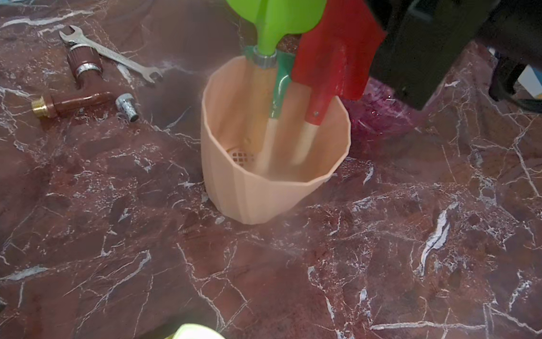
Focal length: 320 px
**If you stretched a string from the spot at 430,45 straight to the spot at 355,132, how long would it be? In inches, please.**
14.6

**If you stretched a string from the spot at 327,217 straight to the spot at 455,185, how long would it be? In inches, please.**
8.3

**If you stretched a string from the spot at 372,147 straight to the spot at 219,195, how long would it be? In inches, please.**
10.2

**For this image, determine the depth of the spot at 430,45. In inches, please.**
5.0

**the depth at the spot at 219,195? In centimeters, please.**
32.2

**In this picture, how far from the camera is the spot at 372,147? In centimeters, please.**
48.7

